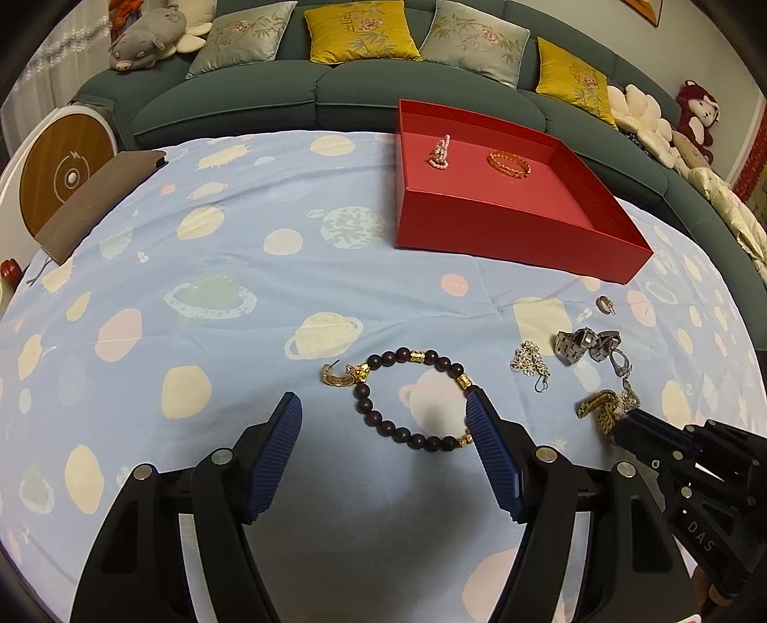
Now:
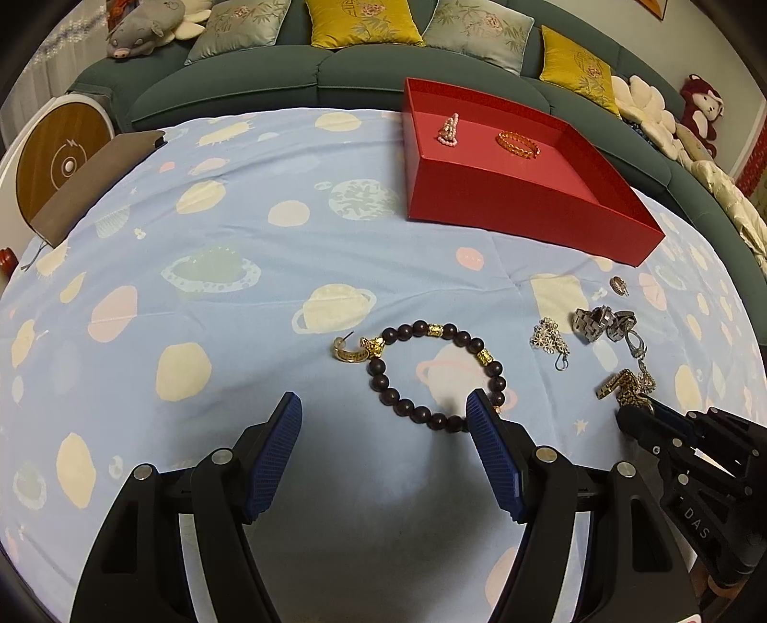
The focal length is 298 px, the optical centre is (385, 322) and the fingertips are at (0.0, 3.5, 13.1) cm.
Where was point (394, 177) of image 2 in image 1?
[384, 203]
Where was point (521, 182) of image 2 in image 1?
[506, 209]
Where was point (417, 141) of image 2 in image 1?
[404, 170]
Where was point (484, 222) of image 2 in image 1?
[470, 248]
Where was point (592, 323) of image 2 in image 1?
[573, 346]
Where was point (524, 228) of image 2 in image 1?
[510, 252]
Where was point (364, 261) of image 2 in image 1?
[352, 290]
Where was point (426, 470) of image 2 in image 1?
[405, 485]
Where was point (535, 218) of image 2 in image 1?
[521, 243]
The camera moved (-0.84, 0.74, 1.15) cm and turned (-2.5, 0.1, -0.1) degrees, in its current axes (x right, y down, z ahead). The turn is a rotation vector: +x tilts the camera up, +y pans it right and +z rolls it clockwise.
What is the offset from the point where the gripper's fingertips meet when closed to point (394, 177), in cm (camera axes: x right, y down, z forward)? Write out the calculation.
Match in image 1: (384, 203)
Lens distortion: too large to triangulate
Depth: about 22.1 cm
Right of the camera: about 0.7 cm
Down from the camera: about -11.8 cm
Offset = (right, down, depth) - fingertips = (0.7, -11.8, 22.1) - (0.0, 3.5, 13.1) = (0.7, -15.3, 9.0) cm
If I closed now, would that point be between the fingertips? no
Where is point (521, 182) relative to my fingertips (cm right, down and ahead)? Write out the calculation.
Match in image 1: (506, 209)
Lens distortion: too large to triangulate
Depth: about 15.7 cm
Right of the camera: about 8.5 cm
Down from the camera: about -8.7 cm
Offset = (right, down, depth) - fingertips = (8.5, -8.7, 15.7) - (0.0, 3.5, 13.1) = (8.5, -12.2, 2.6) cm
If I closed now, would that point be between the fingertips? no
